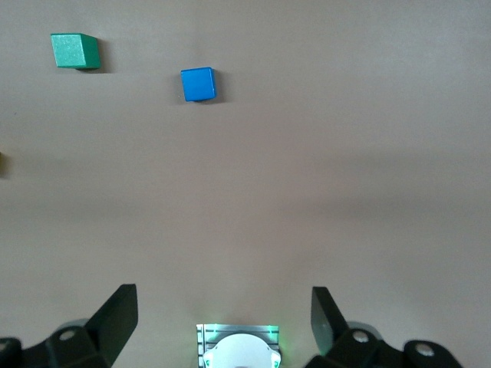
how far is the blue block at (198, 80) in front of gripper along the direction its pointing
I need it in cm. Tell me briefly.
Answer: About 30.5 cm.
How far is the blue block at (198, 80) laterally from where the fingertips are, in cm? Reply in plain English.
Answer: 6.0 cm to the left to line up with the blue block at (198, 80).
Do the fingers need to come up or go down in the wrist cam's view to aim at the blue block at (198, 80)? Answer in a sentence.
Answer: Camera frame says up.
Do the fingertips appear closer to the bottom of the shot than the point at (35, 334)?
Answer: No.
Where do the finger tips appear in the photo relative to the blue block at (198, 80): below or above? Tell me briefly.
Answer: In the photo, the finger tips are below the blue block at (198, 80).
